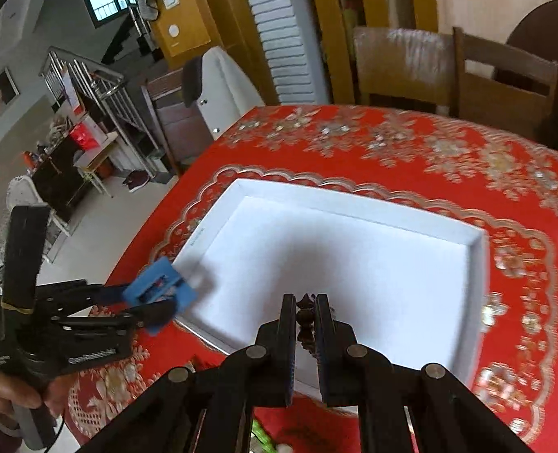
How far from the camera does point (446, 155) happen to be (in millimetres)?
333

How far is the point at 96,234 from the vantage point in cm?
195.9

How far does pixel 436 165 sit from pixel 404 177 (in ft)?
0.212

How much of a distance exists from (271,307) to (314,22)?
114.6 cm

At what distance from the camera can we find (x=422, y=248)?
0.824ft

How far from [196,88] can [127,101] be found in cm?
144.5

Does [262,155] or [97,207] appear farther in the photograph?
[97,207]

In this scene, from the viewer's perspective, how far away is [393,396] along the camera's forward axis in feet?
0.158

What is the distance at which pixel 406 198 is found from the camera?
302mm

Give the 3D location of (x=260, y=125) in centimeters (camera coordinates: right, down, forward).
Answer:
(-4.4, -22.5, 53.1)

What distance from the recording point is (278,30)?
787 mm

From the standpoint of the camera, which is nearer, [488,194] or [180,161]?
[488,194]

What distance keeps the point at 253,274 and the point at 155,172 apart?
2240 mm

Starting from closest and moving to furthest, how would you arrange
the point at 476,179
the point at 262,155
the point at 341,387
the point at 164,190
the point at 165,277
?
the point at 341,387
the point at 165,277
the point at 476,179
the point at 262,155
the point at 164,190

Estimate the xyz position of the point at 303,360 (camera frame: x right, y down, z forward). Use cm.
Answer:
(2.2, 12.8, 21.6)

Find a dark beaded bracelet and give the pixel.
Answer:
(306, 320)

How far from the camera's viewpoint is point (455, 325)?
0.189 meters

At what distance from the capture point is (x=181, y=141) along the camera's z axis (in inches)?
38.05
